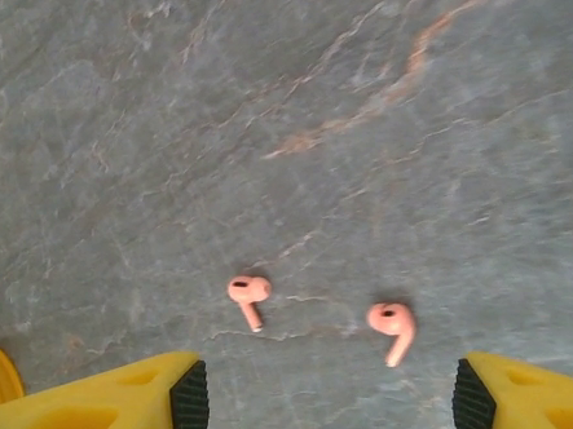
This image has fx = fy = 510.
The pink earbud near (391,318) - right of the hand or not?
Yep
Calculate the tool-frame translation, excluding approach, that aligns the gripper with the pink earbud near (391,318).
29 mm right, then 89 mm down
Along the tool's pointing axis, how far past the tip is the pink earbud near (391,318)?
118 mm
